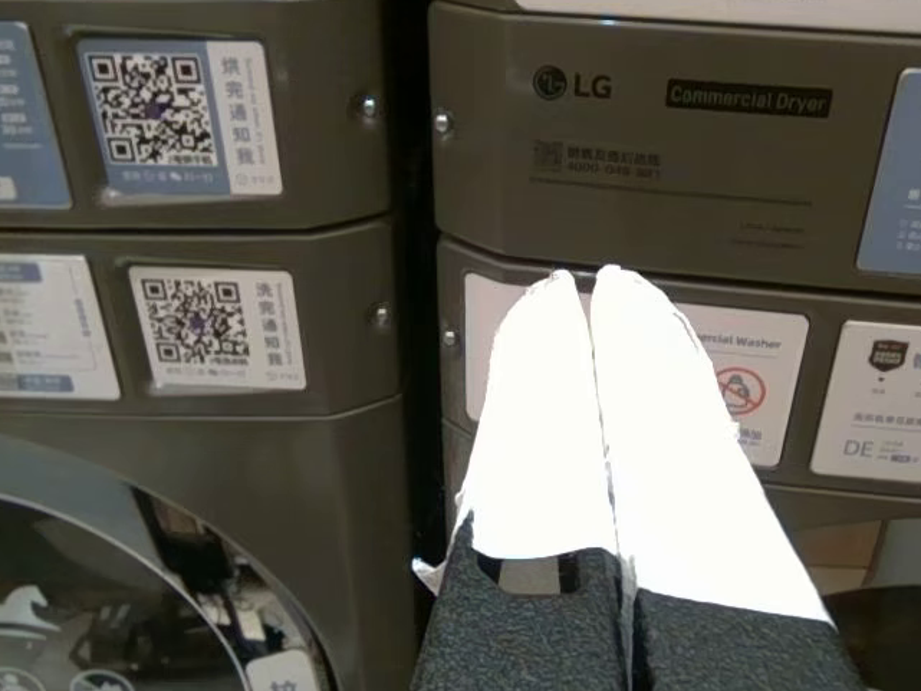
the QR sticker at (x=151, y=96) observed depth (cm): 50.1
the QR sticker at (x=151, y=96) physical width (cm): 6.4
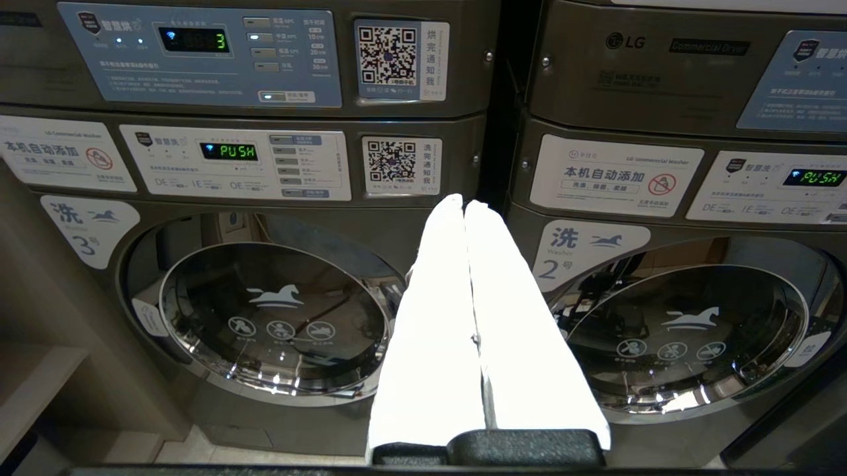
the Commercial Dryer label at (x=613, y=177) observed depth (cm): 55.6
